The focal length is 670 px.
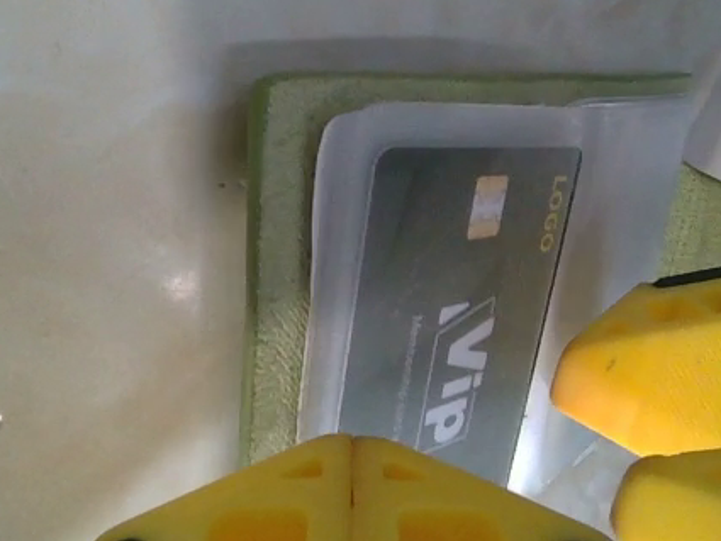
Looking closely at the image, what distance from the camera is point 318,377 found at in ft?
0.331

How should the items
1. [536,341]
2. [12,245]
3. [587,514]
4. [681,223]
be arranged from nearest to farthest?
[12,245], [536,341], [681,223], [587,514]

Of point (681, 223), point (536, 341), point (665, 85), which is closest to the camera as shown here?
point (536, 341)

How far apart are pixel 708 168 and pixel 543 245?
135mm

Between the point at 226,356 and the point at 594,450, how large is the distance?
0.169 metres

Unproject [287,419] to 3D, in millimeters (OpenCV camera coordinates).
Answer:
(-11, 22, 102)

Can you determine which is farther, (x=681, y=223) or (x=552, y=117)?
(x=681, y=223)

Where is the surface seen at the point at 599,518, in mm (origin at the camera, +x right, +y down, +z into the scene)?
(90, 93, 259)

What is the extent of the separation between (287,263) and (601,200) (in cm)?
8.6

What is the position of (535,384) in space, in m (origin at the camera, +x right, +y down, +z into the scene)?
(0.039, 0.025, 0.151)

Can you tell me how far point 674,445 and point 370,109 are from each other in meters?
0.110

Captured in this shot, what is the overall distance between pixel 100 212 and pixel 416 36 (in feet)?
0.193

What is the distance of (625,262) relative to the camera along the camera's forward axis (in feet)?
0.557

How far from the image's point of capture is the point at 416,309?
111 millimetres

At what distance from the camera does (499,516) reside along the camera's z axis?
0.072 m

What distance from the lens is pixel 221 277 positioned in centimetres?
9.5

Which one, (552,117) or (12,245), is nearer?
(12,245)

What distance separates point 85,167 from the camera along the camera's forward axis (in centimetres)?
7.6

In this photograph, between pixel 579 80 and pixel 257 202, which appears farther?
pixel 579 80

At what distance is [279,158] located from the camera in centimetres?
8.8

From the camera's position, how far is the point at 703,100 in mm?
209

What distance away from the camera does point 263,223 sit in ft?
0.292

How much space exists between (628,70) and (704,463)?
0.101m
